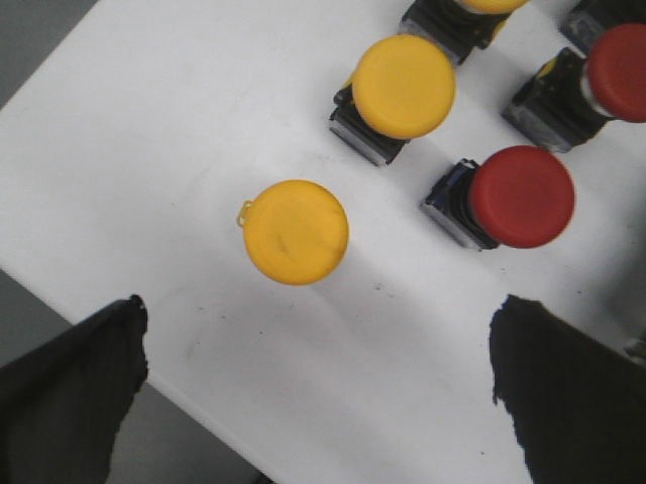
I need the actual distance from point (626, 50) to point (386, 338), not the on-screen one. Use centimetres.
I'd say 16.2 centimetres.
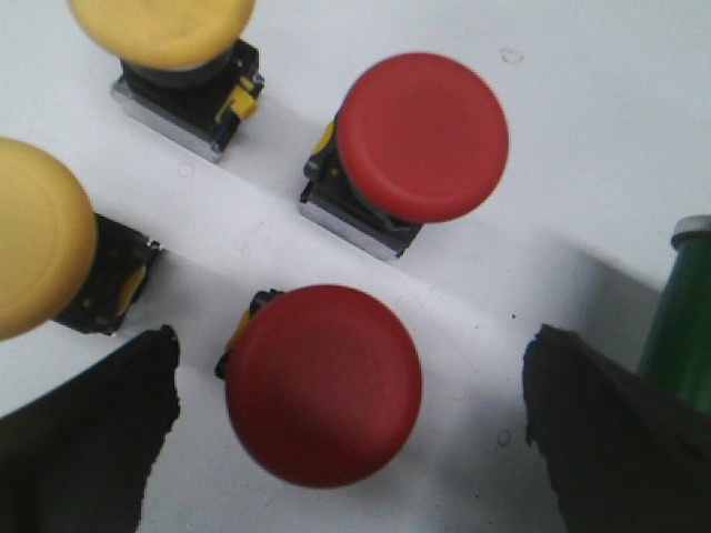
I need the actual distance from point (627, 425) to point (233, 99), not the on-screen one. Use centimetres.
I'd say 12.0 centimetres.
